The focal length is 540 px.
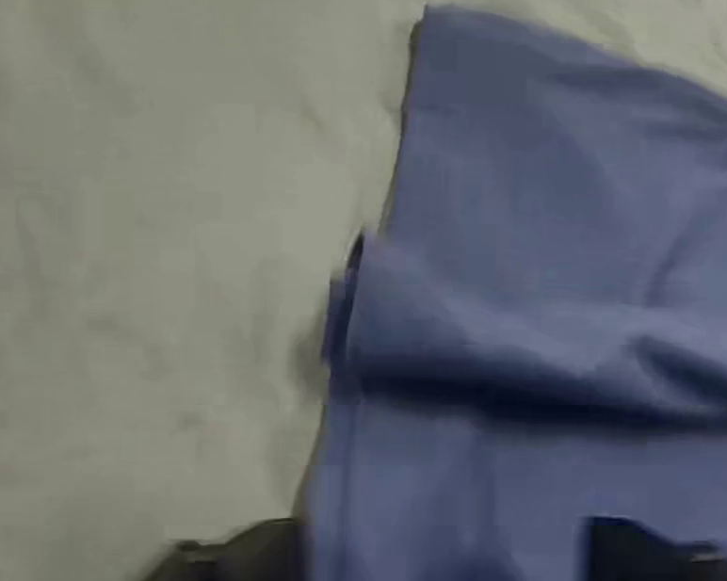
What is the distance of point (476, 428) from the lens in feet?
0.522

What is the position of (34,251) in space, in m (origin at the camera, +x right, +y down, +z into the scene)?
(-0.126, -0.014, 0.182)

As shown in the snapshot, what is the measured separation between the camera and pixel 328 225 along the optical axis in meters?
0.198

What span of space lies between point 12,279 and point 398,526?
161 millimetres

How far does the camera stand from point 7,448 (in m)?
0.148

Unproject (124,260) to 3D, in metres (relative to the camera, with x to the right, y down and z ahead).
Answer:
(-0.087, -0.011, 0.184)

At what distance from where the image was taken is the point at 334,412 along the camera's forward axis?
160 mm

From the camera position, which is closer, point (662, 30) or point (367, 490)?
point (367, 490)

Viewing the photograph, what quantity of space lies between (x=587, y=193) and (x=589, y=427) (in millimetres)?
101

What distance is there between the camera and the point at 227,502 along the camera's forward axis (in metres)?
0.149

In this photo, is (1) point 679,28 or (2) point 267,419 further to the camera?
(1) point 679,28

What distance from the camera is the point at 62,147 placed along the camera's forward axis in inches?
8.21

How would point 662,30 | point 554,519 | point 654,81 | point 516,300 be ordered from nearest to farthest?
point 554,519, point 516,300, point 654,81, point 662,30

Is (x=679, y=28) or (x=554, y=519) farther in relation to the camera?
(x=679, y=28)

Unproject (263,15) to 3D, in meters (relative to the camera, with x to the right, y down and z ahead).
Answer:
(-0.058, -0.148, 0.265)

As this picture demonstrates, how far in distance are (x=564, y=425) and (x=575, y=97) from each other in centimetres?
17.0

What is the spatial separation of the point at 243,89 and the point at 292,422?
153mm

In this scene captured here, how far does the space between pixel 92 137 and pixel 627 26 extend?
1.063 feet

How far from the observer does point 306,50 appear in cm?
25.0

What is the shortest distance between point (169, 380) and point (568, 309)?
0.447ft

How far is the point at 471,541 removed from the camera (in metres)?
0.142

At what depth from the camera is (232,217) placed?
0.196 meters

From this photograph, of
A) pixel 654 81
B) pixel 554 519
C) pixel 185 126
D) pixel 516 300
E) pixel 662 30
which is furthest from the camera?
pixel 662 30
